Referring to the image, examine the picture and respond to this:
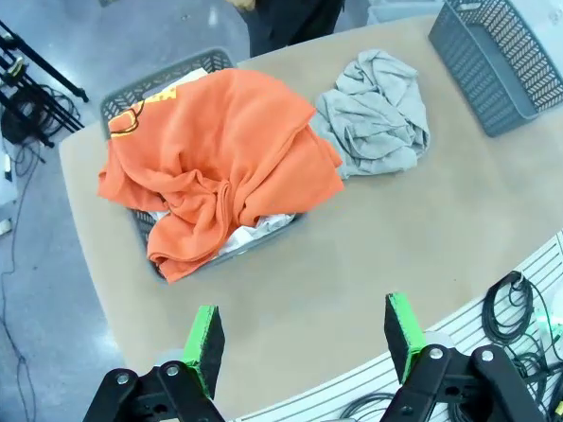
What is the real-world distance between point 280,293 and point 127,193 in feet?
0.93

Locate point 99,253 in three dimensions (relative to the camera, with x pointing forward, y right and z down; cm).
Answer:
(53.9, -31.7, 7.4)

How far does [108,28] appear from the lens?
1596 mm

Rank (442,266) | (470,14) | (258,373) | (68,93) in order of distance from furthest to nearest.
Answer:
(68,93)
(470,14)
(442,266)
(258,373)

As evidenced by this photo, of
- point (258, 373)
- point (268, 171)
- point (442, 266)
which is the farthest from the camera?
point (442, 266)

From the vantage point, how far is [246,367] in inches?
20.55

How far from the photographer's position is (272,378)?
0.52 meters

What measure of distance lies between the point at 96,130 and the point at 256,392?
55.4 centimetres

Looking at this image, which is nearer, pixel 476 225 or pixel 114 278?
pixel 114 278

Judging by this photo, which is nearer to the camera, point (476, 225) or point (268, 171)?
point (268, 171)

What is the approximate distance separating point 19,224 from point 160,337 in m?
1.42

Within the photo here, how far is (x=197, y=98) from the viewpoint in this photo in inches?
15.82

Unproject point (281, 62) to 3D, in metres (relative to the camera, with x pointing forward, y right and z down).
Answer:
(0.622, -0.001, -0.286)

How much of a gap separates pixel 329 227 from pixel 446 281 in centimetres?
23.9

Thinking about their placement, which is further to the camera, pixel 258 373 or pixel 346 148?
pixel 346 148

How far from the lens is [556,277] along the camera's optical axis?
0.72m

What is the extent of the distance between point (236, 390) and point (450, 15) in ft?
2.63

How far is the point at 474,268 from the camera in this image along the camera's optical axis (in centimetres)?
57.1

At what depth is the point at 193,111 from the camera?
406mm

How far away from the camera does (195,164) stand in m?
0.44

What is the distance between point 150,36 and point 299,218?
1576 millimetres

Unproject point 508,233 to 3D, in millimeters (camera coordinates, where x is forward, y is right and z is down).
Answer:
(587, 457, 46)

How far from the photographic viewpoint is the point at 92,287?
1.35 m
